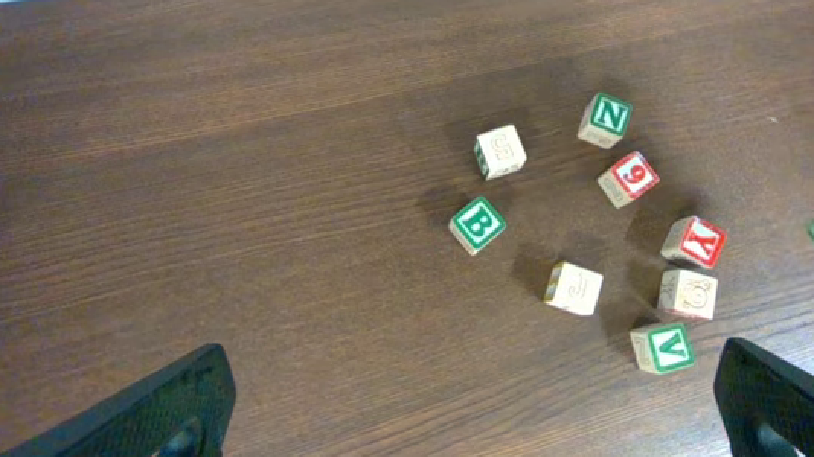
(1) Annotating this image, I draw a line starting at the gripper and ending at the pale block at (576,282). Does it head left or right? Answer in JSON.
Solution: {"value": "right"}
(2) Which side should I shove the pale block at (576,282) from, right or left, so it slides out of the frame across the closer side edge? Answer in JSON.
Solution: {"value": "left"}
